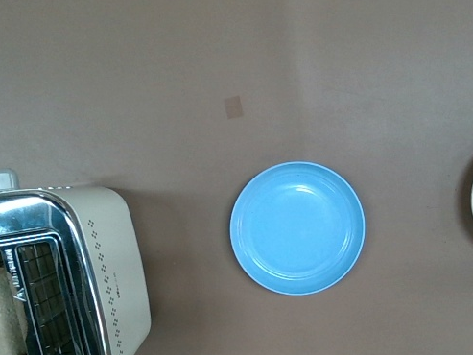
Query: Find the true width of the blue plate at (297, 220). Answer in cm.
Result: Roughly 19.7 cm.
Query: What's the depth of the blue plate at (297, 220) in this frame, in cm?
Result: Roughly 56.0 cm.
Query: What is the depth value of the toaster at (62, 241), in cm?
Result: Roughly 38.3 cm.
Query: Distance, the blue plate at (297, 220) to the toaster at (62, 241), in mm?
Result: Roughly 316 mm.
